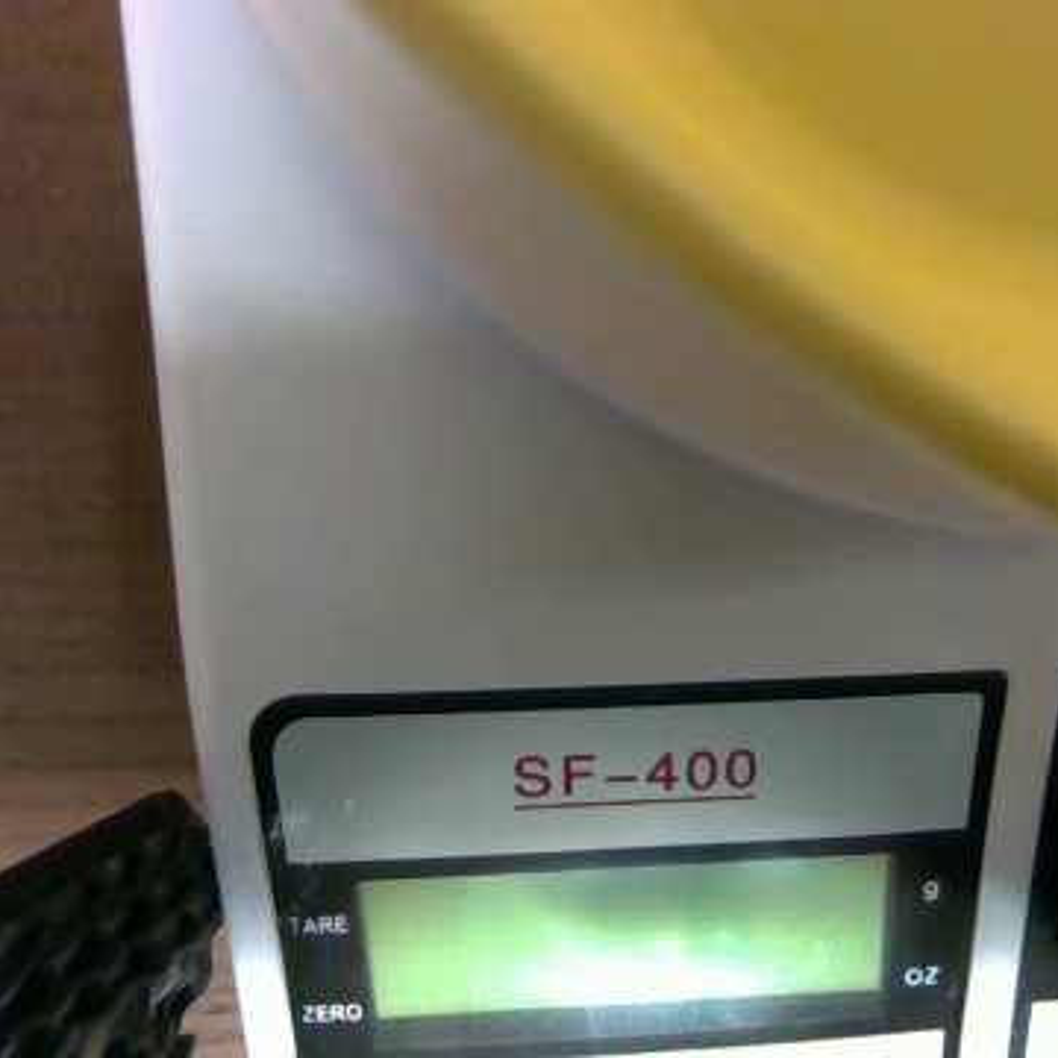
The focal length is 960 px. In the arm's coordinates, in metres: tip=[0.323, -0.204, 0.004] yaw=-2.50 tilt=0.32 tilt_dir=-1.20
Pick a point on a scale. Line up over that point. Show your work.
Scale: pixel (645, 721)
Where the gripper would land: (653, 867)
Gap right in the picture ≈ -0.001 m
Gap up in the picture ≈ 0.018 m
Picture right, in the arm's axes = (cos(yaw), sin(yaw)) = (cos(-2.50), sin(-2.50)) = (-0.801, -0.598)
Picture up, in the arm's axes = (-sin(yaw), cos(yaw)) = (0.598, -0.801)
Move = gap right · picture right + gap up · picture up = -0.001 · (-0.801, -0.598) + 0.018 · (0.598, -0.801) = (0.012, -0.014) m
Target = tip + move = (0.323, -0.204) + (0.012, -0.014) = (0.335, -0.218) m
Distance to move = √(0.012² + (-0.014)²) = 0.018 m
Already lined up (within 0.02 m)? 0.018 < 0.02, so yes
